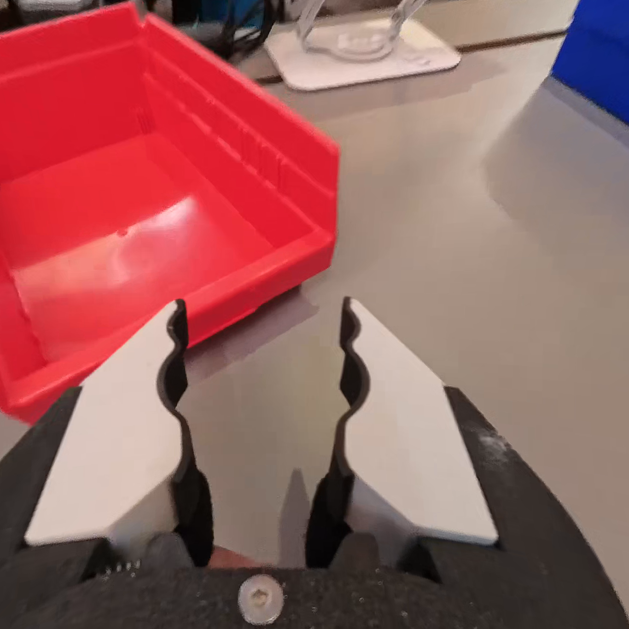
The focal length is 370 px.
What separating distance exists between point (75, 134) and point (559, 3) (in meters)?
0.726

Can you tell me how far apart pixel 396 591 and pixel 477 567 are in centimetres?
1.6

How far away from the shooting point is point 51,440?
0.069 metres

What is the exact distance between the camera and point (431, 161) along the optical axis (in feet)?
1.285

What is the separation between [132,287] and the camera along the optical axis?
269mm

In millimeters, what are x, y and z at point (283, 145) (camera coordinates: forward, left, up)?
(239, 23, 103)

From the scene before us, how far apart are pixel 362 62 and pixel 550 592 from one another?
577 mm

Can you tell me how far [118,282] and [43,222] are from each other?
0.109 m

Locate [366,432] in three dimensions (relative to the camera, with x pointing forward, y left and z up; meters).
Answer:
(0.080, -0.010, -0.026)

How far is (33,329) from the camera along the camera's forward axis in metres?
0.240

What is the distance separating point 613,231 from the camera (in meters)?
0.344

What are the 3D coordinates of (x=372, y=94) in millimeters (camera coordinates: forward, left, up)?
(470, -60, 254)

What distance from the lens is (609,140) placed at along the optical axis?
42.8 centimetres

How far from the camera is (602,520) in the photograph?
0.205 meters

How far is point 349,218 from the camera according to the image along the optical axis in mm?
335

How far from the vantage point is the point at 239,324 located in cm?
25.9

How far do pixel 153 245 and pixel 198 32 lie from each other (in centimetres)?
36.9
